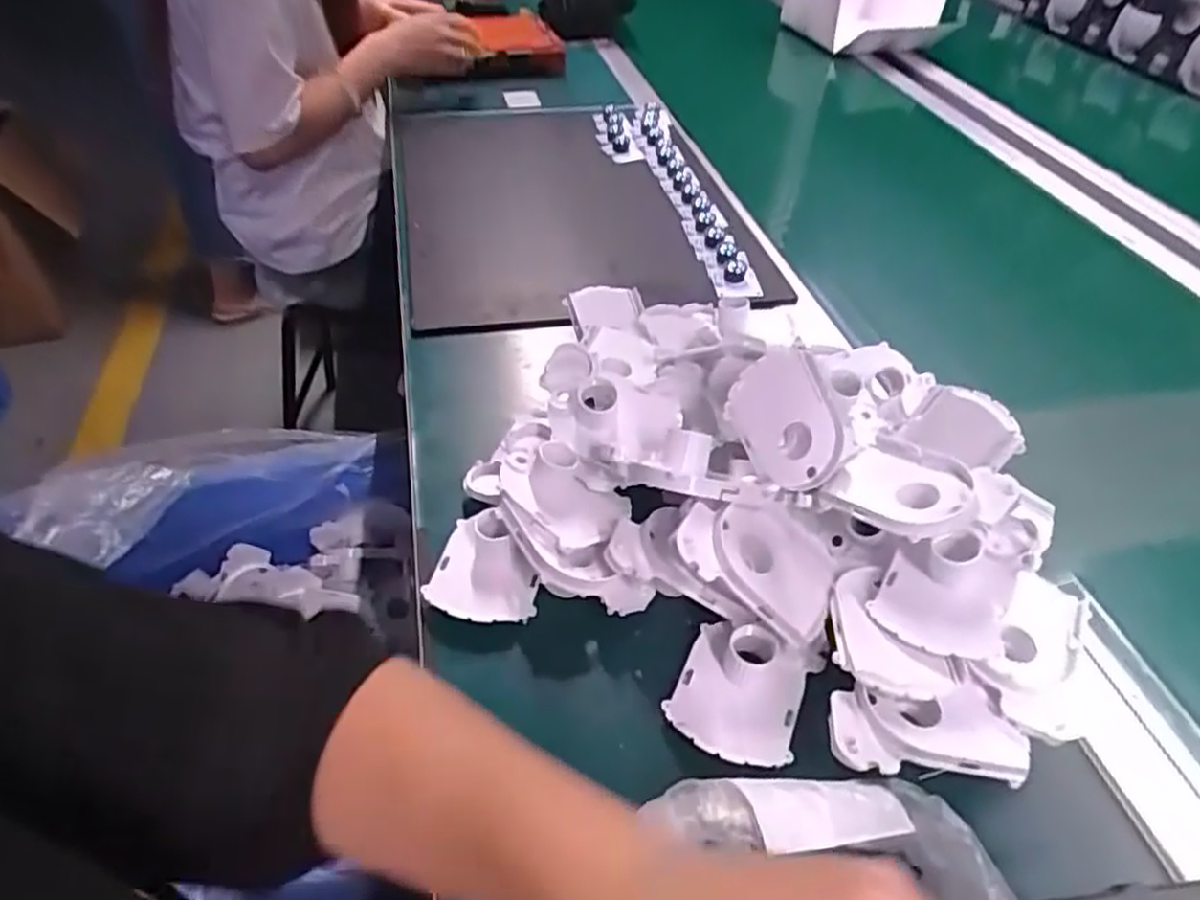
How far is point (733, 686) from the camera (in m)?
0.40
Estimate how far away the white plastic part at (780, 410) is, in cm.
48.0
